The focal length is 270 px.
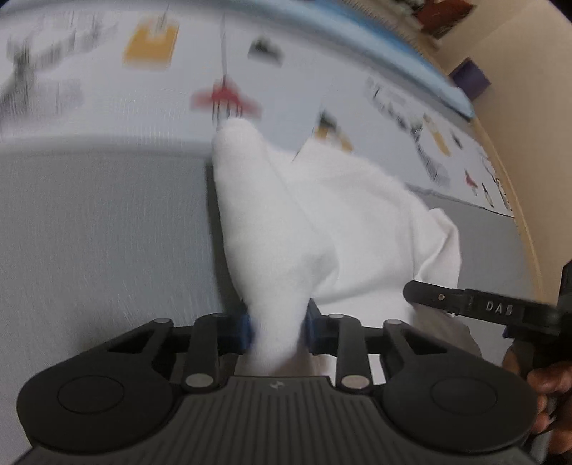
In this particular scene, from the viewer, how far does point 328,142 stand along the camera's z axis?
0.30 metres

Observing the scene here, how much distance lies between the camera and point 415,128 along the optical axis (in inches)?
18.34

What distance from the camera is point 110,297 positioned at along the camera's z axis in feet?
0.46

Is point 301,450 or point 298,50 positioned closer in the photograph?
point 301,450

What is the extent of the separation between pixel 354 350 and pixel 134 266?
0.463 feet

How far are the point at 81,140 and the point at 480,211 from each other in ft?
2.39

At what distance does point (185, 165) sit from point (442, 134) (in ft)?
2.15

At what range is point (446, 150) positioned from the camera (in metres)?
0.52

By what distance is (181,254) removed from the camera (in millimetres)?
171

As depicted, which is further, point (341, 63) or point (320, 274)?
point (341, 63)

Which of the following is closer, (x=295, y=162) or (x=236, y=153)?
(x=236, y=153)

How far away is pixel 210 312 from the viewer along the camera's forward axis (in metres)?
0.17

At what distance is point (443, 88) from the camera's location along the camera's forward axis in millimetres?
727

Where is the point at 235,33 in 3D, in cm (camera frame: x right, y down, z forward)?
(-6.8, -31.6, 31.6)

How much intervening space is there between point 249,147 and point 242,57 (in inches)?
8.65

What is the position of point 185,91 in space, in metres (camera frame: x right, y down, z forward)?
(-0.095, -0.150, 0.229)

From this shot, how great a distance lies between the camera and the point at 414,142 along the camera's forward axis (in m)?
0.43

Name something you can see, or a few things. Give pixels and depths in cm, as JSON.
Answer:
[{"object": "white garment", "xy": [343, 214], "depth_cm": 20.4}, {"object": "printed cloth", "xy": [107, 93], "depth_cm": 18.6}]
